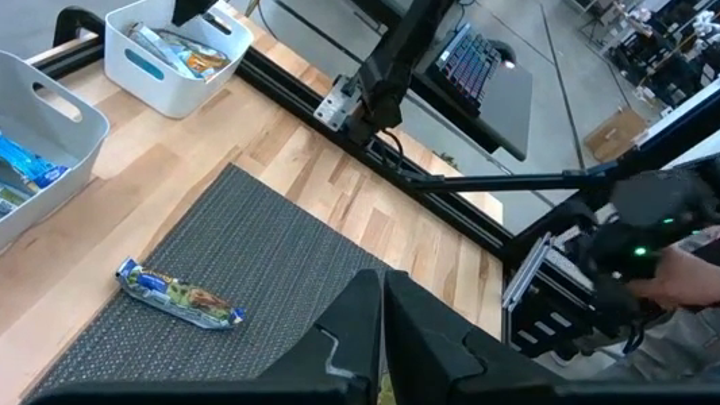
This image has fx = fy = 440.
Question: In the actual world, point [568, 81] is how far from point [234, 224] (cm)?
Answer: 499.3

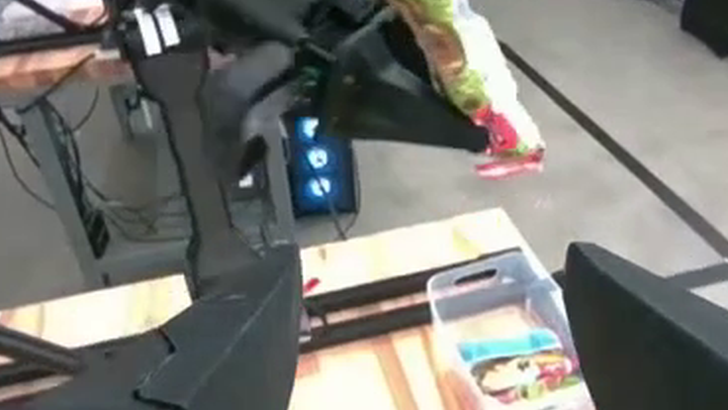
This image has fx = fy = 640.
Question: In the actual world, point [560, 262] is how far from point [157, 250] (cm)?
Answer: 127.8

